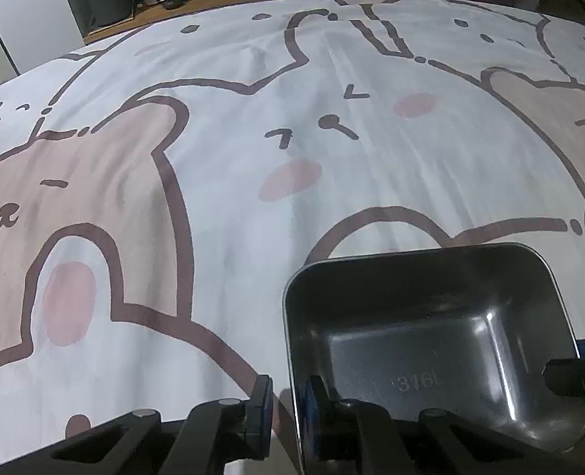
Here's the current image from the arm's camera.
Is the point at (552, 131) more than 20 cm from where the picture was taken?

Yes

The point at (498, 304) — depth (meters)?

0.190 m

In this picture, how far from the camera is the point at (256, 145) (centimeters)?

29.9 cm

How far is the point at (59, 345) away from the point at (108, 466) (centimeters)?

19.0 cm

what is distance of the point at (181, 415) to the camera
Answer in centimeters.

18.7 cm

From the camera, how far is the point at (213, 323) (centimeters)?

21.7 cm

